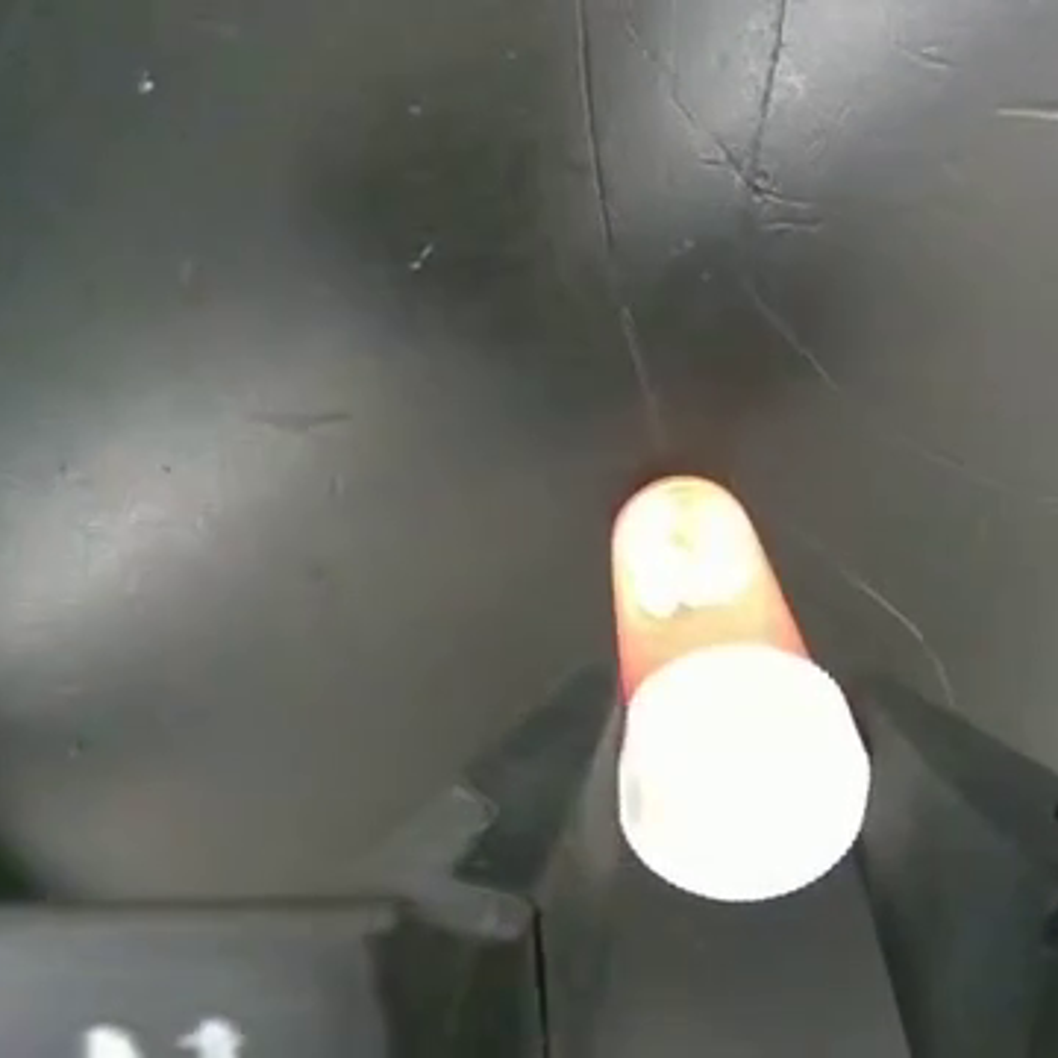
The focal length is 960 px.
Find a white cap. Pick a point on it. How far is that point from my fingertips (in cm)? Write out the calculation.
Where the fingertips would meet: at (737, 704), depth ~ 11.0 cm
White cap: at (742, 745), depth ~ 9.0 cm
Ahead = object depth - fingertip depth = 9.0 - 11.0 = -2.0 cm
Right of the fingertips ~ -0.1 cm
Down from the fingertips ~ 0.1 cm
Straight-line distance = sqrt(ahead**2 + right**2 + down**2) = sqrt((-2.0)**2 + (-0.1)**2 + 0.1**2) = 2.0 cm
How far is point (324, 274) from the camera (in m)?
0.15
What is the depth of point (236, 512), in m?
0.17
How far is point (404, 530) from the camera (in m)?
0.17
